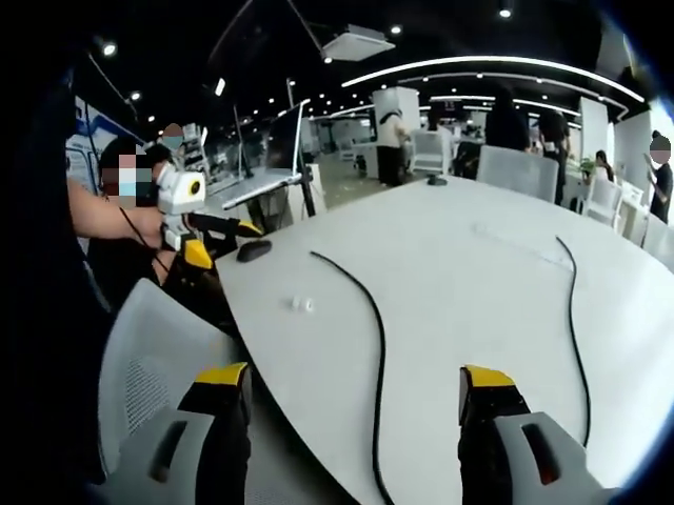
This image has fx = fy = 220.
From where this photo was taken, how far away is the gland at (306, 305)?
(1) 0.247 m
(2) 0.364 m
(2)
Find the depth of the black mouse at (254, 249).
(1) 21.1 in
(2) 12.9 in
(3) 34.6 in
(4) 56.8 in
(1)
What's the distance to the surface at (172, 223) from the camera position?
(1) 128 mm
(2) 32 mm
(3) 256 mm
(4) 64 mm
(3)
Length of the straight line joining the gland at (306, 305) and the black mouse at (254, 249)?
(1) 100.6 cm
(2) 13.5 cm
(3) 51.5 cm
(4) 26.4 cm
(4)
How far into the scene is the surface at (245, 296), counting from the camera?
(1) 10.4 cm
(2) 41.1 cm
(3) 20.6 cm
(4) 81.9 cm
(2)
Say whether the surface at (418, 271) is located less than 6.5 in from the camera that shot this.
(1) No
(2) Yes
(1)
